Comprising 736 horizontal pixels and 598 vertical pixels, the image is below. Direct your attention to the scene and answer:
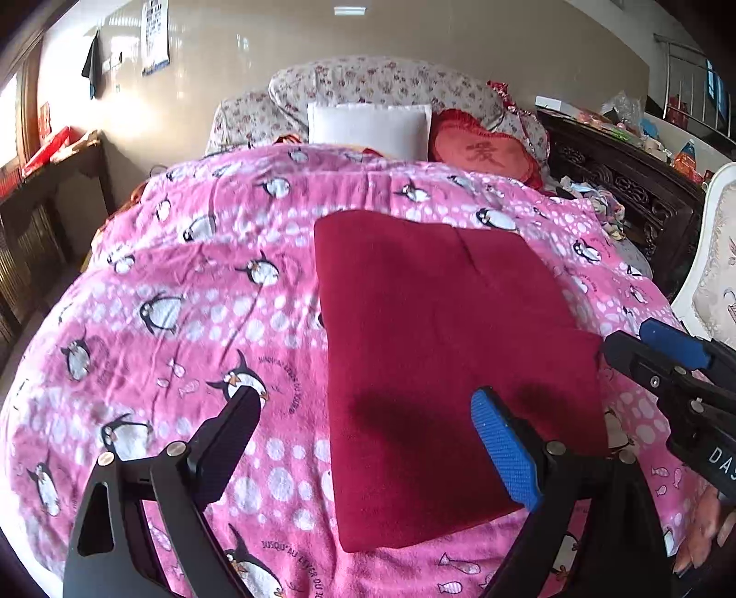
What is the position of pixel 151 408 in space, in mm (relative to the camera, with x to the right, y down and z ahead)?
(-169, 78, 165)

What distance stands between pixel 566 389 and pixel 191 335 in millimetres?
292

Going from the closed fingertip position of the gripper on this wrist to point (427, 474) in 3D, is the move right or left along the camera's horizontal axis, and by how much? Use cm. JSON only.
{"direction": "right", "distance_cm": 2.9}

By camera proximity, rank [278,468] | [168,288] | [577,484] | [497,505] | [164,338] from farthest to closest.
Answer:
[168,288]
[164,338]
[278,468]
[497,505]
[577,484]

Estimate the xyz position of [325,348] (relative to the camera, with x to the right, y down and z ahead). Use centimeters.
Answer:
(-3.3, 3.2, 22.6)

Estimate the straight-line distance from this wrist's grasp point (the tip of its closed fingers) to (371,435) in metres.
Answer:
0.030

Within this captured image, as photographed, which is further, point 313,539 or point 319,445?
point 319,445

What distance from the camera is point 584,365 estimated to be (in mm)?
132

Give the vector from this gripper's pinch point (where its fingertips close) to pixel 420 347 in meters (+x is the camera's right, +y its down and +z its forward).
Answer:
(0.031, -0.013, 0.027)

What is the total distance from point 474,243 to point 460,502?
19.2 cm

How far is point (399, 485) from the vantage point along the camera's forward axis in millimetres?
114

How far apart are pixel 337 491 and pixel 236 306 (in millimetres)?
193

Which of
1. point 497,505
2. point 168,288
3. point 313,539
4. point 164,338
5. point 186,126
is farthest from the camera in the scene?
point 186,126

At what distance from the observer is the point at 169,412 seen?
167 mm

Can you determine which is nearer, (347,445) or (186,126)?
(347,445)

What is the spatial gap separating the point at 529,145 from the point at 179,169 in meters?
1.184

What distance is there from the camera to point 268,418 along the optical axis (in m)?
0.178

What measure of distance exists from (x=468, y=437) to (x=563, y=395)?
62 millimetres

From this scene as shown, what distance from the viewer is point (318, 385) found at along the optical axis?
0.201 metres

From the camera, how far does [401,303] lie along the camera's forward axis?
17.8 cm

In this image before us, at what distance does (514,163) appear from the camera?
749 mm

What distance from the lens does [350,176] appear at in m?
0.363

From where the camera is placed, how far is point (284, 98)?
2.525 ft

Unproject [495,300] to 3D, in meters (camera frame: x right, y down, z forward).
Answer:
(0.089, -0.006, 0.181)

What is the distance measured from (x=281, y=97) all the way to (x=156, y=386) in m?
1.014

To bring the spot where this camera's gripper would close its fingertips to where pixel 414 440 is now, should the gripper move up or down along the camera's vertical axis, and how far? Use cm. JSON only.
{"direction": "down", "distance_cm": 3.0}
